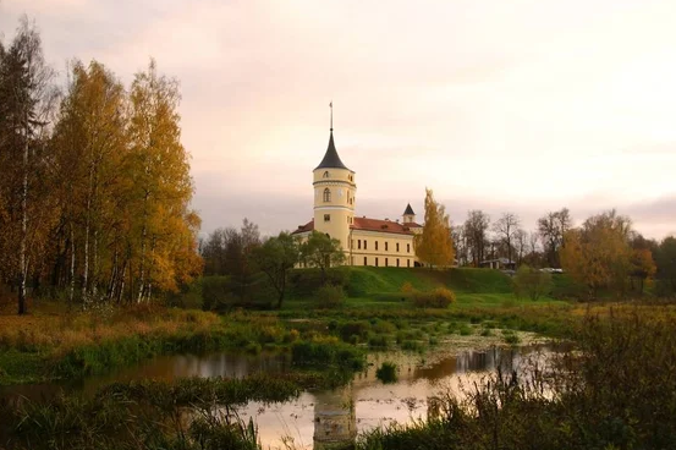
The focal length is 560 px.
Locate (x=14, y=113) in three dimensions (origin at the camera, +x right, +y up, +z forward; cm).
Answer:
(-1276, 440, 2203)

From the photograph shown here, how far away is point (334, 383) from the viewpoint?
14145 millimetres

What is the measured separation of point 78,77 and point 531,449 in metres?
26.8

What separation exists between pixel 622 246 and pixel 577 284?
5.97 metres

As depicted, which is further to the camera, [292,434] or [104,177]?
[104,177]

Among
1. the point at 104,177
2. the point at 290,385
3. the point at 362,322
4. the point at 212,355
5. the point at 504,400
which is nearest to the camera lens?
the point at 504,400

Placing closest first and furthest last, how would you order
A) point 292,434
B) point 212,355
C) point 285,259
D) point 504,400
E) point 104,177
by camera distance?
point 504,400 < point 292,434 < point 212,355 < point 104,177 < point 285,259

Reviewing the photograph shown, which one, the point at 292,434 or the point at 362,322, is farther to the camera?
the point at 362,322

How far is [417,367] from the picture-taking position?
648 inches

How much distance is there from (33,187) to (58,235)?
791 centimetres

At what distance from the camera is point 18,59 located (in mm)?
22228

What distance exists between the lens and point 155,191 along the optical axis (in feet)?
84.0

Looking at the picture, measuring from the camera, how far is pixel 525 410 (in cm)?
565

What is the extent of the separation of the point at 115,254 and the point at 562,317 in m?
23.4

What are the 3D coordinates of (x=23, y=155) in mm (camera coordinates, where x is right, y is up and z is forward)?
(-12617, 2770, 22453)

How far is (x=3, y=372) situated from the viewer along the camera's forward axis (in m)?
13.8

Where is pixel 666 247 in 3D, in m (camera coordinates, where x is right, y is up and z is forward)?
(39.22, -2.71, 67.23)

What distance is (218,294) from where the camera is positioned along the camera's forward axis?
47.1 meters

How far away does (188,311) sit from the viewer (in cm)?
2678

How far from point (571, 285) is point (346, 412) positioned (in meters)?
57.5

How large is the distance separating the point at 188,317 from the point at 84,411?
51.3 ft

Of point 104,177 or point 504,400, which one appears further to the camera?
point 104,177

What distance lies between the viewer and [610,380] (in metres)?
4.83
